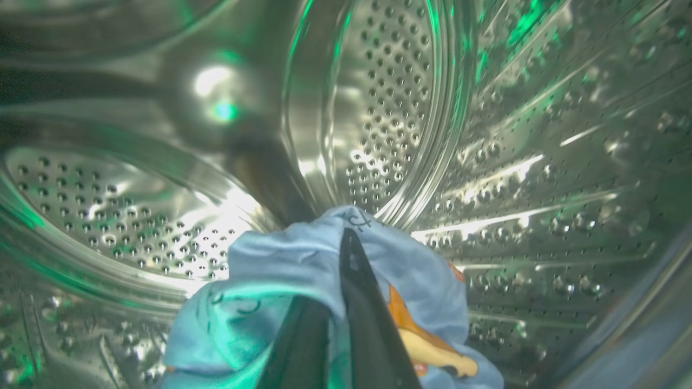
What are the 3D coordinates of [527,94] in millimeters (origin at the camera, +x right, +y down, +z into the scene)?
(151, -77, 214)

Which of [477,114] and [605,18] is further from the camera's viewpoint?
[477,114]

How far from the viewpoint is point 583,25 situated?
0.168 metres

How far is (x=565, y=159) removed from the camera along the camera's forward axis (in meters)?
0.190

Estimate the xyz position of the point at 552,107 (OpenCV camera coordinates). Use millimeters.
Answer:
(160, -62, 198)

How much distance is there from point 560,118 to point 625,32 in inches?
2.44

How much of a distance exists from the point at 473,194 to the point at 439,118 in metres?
0.086

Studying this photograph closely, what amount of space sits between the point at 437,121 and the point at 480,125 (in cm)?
4.3

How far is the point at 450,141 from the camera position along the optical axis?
11.00 inches

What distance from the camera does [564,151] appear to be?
0.625ft

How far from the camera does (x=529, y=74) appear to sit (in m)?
0.210

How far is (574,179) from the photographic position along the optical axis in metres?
0.183

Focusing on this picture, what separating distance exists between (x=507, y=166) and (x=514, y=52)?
0.095 meters

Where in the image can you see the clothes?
[270,291]

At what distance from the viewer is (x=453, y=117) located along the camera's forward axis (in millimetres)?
273

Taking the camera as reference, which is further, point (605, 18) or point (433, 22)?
point (433, 22)

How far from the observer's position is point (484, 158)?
253mm
